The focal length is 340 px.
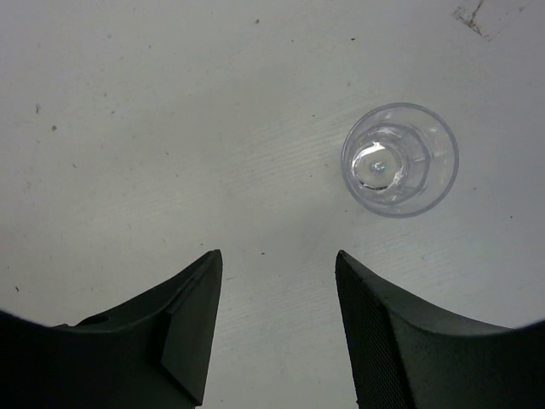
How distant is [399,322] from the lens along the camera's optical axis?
0.242ft

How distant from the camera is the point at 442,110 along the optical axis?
32.1cm

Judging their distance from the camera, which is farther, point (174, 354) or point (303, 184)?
point (303, 184)

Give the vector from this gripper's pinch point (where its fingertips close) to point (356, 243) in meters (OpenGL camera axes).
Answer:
(0.079, -0.016, -0.189)

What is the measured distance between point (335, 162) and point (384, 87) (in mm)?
86

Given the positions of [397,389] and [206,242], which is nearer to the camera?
[397,389]

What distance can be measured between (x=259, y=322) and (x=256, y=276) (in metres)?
0.050

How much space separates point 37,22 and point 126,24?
0.101m

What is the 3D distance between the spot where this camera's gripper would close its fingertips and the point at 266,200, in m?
0.197

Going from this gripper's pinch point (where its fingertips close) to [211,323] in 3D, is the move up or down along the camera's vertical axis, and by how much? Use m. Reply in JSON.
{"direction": "down", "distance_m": 0.025}

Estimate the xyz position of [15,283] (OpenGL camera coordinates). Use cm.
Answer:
(-30.2, -8.4, -37.9)

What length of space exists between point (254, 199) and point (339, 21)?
19.5 cm

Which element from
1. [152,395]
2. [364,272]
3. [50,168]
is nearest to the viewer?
[152,395]

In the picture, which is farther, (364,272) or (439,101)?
(439,101)

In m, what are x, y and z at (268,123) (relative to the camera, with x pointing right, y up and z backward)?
(-0.011, 0.087, -0.339)

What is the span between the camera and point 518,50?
311 millimetres

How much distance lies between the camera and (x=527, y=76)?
0.311 metres

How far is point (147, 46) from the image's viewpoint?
0.346m

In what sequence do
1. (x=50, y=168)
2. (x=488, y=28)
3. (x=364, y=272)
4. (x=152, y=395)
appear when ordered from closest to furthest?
(x=152, y=395) < (x=364, y=272) < (x=488, y=28) < (x=50, y=168)

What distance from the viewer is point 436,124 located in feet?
1.057

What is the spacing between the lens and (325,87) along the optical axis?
33.1 centimetres

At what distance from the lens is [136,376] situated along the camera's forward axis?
0.064 meters

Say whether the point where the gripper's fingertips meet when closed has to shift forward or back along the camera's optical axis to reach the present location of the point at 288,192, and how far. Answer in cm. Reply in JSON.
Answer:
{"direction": "forward", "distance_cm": 19.2}

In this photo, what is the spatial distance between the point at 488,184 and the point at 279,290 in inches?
9.08

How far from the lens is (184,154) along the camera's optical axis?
13.77 inches

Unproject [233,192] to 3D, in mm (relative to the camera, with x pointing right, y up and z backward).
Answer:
(-47, 18, -347)

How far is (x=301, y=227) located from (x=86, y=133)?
0.831 ft
